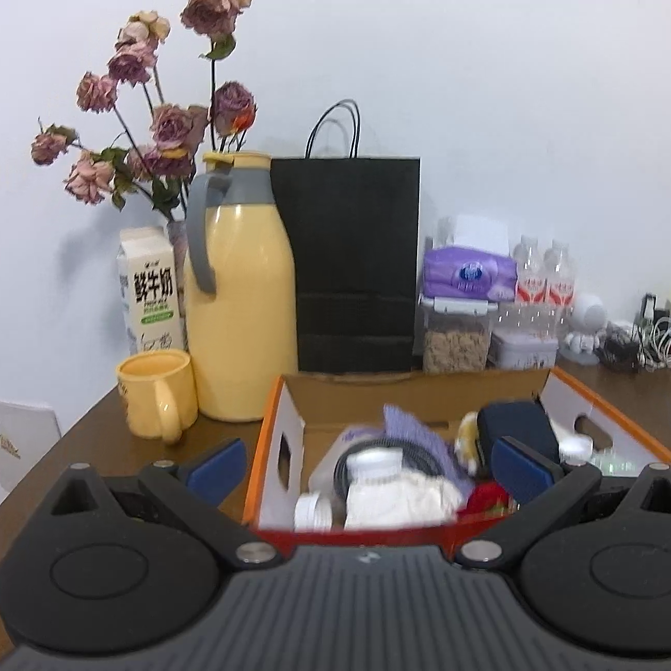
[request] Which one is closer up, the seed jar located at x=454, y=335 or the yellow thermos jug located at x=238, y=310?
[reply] The yellow thermos jug.
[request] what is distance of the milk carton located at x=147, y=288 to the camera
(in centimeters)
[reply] Approx. 46.2 centimeters.
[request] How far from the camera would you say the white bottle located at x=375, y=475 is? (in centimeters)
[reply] Approx. 26.1 centimeters.
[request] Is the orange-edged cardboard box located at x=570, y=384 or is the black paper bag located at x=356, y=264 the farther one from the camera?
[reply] The black paper bag.
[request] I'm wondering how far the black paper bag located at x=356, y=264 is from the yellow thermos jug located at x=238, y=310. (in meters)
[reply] Approx. 0.203 meters.
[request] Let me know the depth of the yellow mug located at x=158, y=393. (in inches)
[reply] Approx. 14.0 inches.
